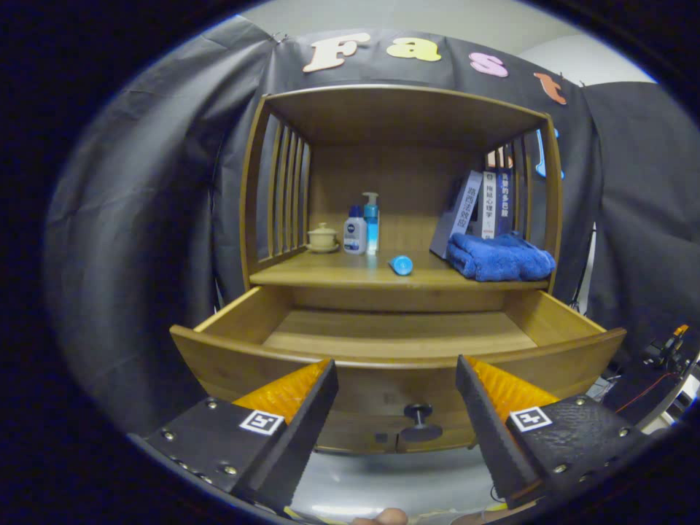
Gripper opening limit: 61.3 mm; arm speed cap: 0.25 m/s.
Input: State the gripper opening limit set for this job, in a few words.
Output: 61.3 mm
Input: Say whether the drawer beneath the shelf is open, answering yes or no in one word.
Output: Yes
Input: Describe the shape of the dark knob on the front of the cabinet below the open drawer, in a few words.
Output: Round
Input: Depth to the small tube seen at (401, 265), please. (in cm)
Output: roughly 38.9 centimeters
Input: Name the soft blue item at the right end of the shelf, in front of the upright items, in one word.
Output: Towel
